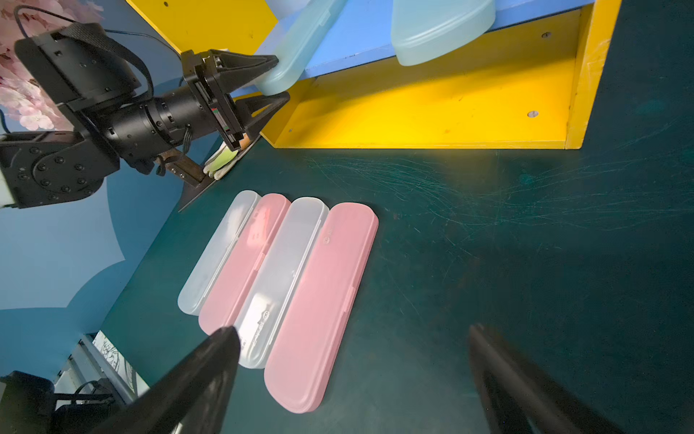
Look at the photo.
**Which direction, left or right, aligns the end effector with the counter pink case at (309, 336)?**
left

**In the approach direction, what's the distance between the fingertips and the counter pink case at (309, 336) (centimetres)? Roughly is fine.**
12 cm

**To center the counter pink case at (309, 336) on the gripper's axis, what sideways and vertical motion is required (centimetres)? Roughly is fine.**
left: 5 cm, down: 15 cm

